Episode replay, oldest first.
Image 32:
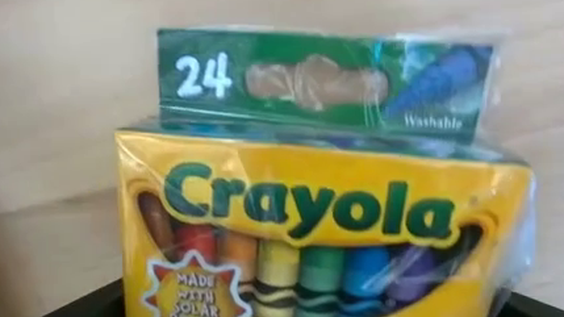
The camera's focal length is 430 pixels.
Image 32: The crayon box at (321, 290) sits 73 mm from the camera.
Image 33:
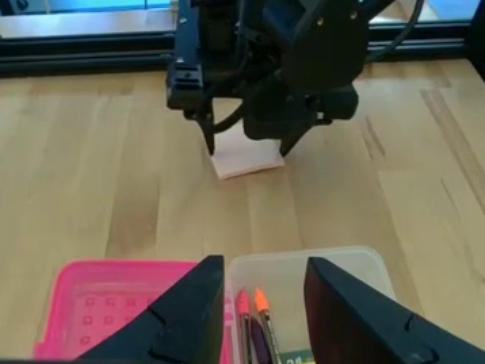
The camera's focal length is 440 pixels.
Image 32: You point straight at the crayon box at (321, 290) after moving 2 mm right and 20 mm up.
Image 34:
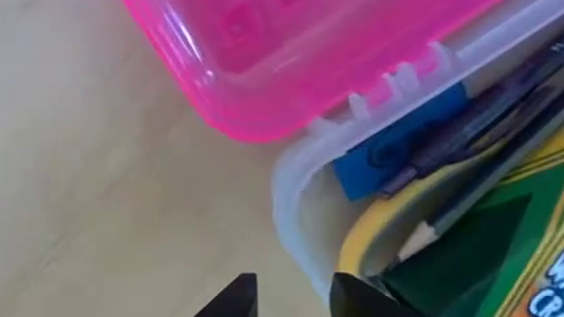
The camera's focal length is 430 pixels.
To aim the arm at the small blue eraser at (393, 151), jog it 36 mm right and 30 mm up.
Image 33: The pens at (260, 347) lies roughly 258 mm from the fingertips.
